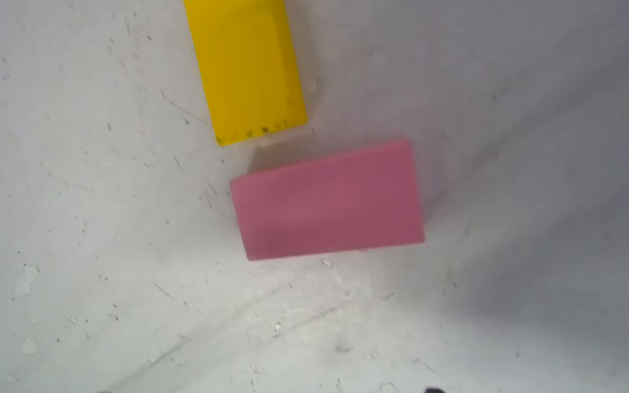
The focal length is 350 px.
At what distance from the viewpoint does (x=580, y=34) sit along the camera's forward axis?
10.3 cm

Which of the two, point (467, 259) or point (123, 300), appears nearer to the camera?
point (467, 259)

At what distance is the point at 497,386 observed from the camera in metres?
0.128

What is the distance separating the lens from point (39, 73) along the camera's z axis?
150mm

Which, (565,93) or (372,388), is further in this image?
(372,388)

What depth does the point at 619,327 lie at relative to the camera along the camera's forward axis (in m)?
0.115

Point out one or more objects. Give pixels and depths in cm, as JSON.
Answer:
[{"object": "light pink block", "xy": [330, 200], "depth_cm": 11.3}, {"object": "long yellow block", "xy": [239, 24], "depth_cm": 10.8}]

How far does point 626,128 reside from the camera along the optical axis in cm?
10.5

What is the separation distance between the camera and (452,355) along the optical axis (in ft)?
0.426

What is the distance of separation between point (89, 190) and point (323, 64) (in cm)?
12.6

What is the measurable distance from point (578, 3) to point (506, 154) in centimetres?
3.8

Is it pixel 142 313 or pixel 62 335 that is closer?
pixel 142 313

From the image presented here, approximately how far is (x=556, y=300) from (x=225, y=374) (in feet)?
0.439

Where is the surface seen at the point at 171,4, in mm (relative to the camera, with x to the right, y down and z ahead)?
(-55, -68, 128)

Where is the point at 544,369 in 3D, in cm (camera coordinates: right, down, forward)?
(7.4, 5.3, 12.3)

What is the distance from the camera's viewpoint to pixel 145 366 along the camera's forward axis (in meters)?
0.173

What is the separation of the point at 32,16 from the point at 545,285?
0.226m

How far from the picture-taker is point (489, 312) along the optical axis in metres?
0.124
